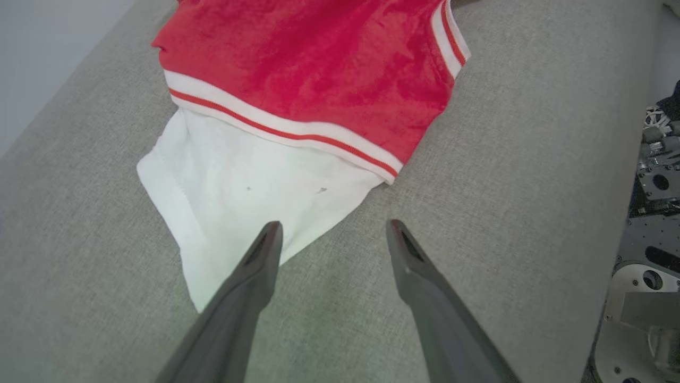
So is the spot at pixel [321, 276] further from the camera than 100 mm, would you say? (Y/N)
Y
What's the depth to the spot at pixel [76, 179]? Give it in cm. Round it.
That's 19 cm.
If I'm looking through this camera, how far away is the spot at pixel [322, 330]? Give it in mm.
I'd estimate 146 mm.
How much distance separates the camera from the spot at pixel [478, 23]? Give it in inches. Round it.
About 8 in.
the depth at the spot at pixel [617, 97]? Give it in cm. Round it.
Roughly 19 cm.
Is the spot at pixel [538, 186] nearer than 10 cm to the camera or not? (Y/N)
N
